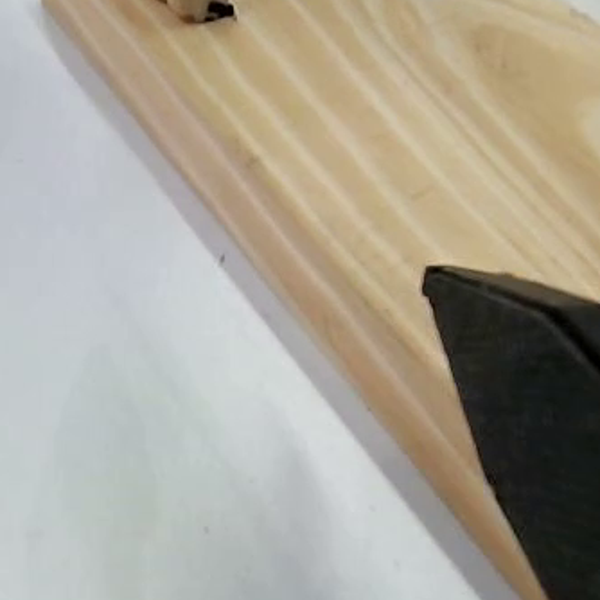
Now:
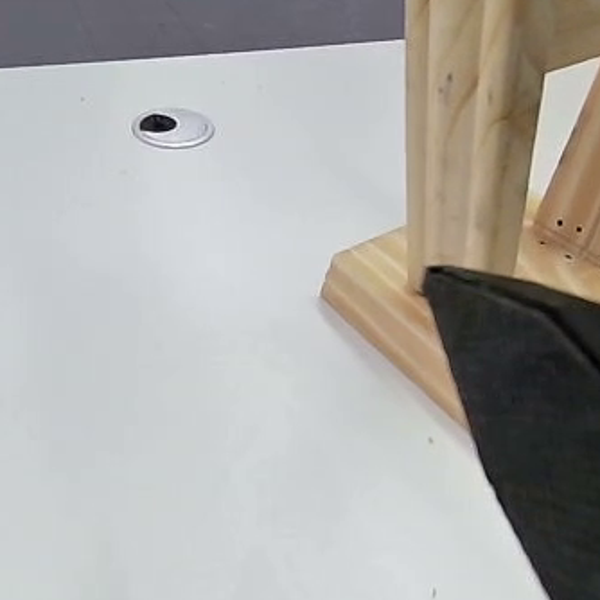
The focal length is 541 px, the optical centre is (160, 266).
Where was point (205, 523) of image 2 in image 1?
out of view
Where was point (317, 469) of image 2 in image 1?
[118, 156]
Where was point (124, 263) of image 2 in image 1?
out of view
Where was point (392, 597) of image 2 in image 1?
[199, 264]
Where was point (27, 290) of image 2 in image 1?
out of view
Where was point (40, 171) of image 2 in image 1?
out of view
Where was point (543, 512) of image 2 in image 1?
on the gripper
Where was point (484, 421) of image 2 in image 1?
on the gripper
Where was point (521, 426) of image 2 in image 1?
on the gripper
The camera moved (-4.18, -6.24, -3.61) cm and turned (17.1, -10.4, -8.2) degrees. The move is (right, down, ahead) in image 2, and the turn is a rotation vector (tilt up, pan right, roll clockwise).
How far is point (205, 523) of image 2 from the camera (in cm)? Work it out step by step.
Same point in image 1: out of view, so can't triangulate
Depth by eye ≈ 19.9 cm
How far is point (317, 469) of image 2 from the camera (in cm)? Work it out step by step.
Same point in image 1: (118, 156)
Lens distortion: small
Corrected for the turn = (118, 156) rotated by (-17.1, 10.4, 8.2) degrees = (221, 321)
Disparity in y = 321 - 469 = -148 px
Pixels from centre = 321 - 266 = 55 px
Depth = (focal length * move down - pixels from centre * move ahead) / disparity = (541 * (-6.24) - 55 * (-3.61)) / (-148) = (-3375.84 - (-198.55)) / (-148) = -3177.29 / (-148) = 21.5 cm
